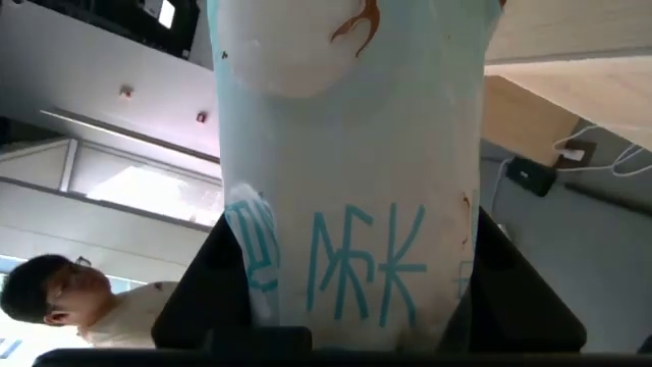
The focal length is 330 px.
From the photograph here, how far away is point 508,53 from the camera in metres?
0.25

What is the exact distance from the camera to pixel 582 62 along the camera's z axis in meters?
0.19

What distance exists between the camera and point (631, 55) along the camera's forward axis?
0.17 metres
